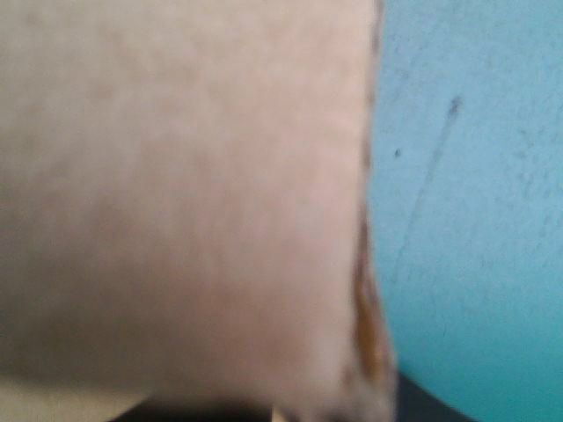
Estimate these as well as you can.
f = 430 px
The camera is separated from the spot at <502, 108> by 8.4 inches.
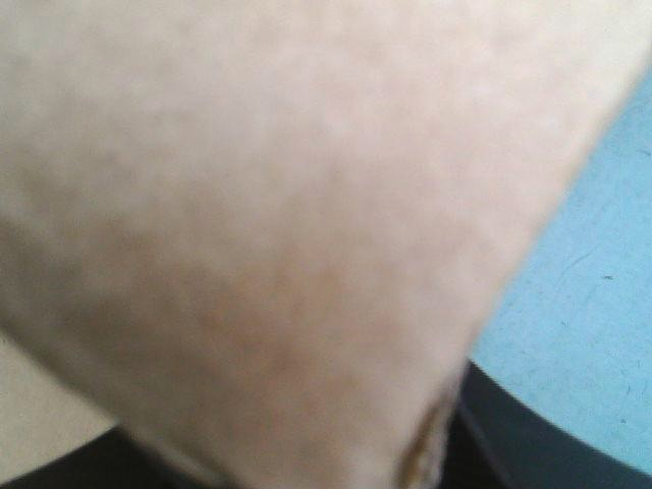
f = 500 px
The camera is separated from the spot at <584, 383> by 8.2 inches.
